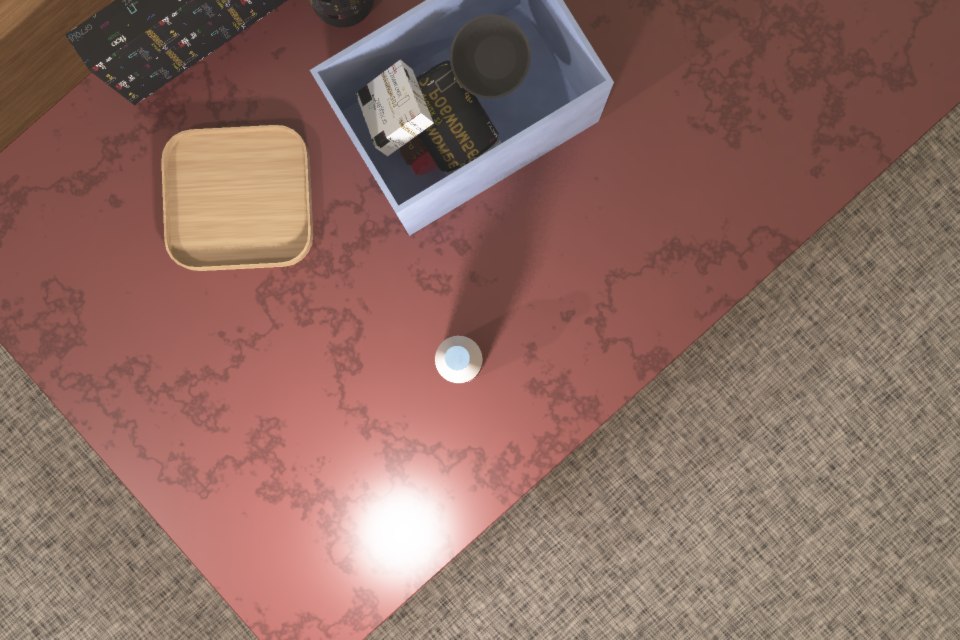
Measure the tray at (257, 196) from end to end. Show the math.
Physical span ≈ 20.1 cm
Edges: (163, 201), (311, 194)
Apparent span = √((311 - 163)² + (201 - 194)²) = 148 px
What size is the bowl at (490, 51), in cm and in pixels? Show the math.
Physical span ≈ 10.1 cm
Edges: (490, 14), (490, 98)
Apparent span = 98 - 14 = 84 px
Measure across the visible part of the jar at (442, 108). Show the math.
Physical span ≈ 12.3 cm
Edges: (421, 74), (473, 159)
Apparent span = √((473 - 421)² + (159 - 74)²) = 100 px
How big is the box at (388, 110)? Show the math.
Physical span ≈ 7.8 cm
Edges: (367, 126), (419, 89)
Apparent span = √((419 - 367)² + (126 - 89)²) = 64 px
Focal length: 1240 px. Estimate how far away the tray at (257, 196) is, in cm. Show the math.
Depth = focal length · physical span / apparent span = 1240 · 20.1 / 148 = 168.4 cm
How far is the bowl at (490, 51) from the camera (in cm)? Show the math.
Depth = focal length · physical span / apparent span = 1240 · 10.1 / 84 = 149.1 cm
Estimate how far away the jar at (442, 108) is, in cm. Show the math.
Depth = focal length · physical span / apparent span = 1240 · 12.3 / 100 = 152.5 cm
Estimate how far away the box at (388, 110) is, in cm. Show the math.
Depth = focal length · physical span / apparent span = 1240 · 7.8 / 64 = 151.1 cm
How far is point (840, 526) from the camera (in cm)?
244.4
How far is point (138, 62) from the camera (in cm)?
157.5
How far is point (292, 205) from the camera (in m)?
1.683
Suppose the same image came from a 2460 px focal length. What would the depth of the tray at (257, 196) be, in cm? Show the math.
Depth = focal length · physical span / apparent span = 2460 · 20.1 / 148 = 334.1 cm
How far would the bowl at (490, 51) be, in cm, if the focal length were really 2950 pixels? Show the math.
Depth = focal length · physical span / apparent span = 2950 · 10.1 / 84 = 354.7 cm
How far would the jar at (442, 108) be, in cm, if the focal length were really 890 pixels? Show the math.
Depth = focal length · physical span / apparent span = 890 · 12.3 / 100 = 109.5 cm
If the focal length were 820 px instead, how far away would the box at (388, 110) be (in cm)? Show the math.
Depth = focal length · physical span / apparent span = 820 · 7.8 / 64 = 99.9 cm
